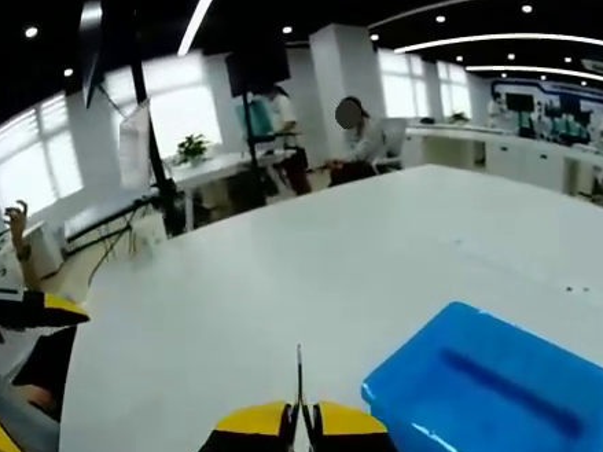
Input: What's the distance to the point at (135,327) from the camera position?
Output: 328 millimeters.
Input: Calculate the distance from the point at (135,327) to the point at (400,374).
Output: 333 millimeters.
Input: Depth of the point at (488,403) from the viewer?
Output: 158 millimeters.
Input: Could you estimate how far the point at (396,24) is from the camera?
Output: 3792 millimeters.
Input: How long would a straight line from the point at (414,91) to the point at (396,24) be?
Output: 1587 millimeters.
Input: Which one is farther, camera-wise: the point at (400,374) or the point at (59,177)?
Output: The point at (59,177).
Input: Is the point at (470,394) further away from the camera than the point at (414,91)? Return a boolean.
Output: False
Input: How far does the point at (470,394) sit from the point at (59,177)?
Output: 5086 millimeters.
